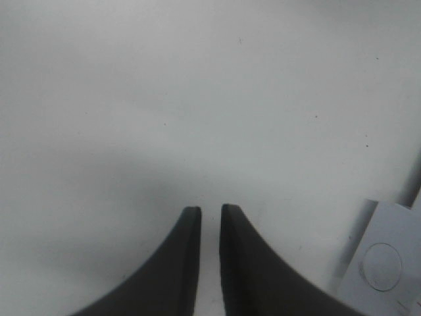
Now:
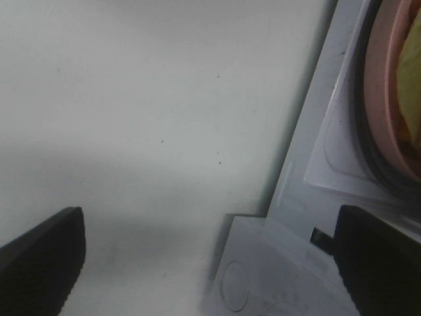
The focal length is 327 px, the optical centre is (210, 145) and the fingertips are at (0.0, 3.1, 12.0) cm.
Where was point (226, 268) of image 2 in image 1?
[368, 249]
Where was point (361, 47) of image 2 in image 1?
out of view
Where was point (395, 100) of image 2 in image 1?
out of view
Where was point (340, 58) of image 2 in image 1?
out of view
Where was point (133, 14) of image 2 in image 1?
out of view
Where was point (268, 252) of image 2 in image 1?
out of view
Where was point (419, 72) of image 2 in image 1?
out of view
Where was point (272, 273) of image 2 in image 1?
out of view
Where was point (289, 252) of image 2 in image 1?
out of view
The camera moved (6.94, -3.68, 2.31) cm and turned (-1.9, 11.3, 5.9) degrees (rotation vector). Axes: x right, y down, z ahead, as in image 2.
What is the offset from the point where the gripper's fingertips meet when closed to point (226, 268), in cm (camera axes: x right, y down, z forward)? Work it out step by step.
Same point in image 1: (368, 249)
Lens distortion: small
Without the rotation = (368, 249) rotated by (1.9, -11.3, -5.9) degrees = (302, 218)
Disparity in x = 302 - 226 = 76 px
Pixels from centre = 302 - 210 = 92 px
Depth = (focal length * move right - pixels from centre * move ahead) / disparity = (327 * 6.94 - 92 * 2.31) / 76 = (2269.38 - 212.52) / 76 = 2056.86 / 76 = 27.1 cm
Right of the camera = (x - centre x) * depth / focal length = (226 - 210) * 27.1 / 327 = 1.3 cm
Down from the camera = (y - centre y) * depth / focal length = (268 - 145) * 27.1 / 327 = 10.2 cm
From the fingertips = (right, down, depth) - fingertips = (1.3, 10.2, 27.1) - (0.0, 3.1, 12.0) = (1.3, 7.1, 15.1) cm
Between the fingers? no
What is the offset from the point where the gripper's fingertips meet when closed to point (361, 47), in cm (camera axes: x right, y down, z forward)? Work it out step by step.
Same point in image 1: out of view, so can't triangulate
Depth by eye: about 26.4 cm
Right of the camera: about 12.0 cm
Down from the camera: about -7.7 cm
From the fingertips = (right, down, depth) - fingertips = (12.0, -7.7, 26.4) - (0.0, 3.1, 12.0) = (12.0, -10.8, 14.4) cm
Between the fingers? no
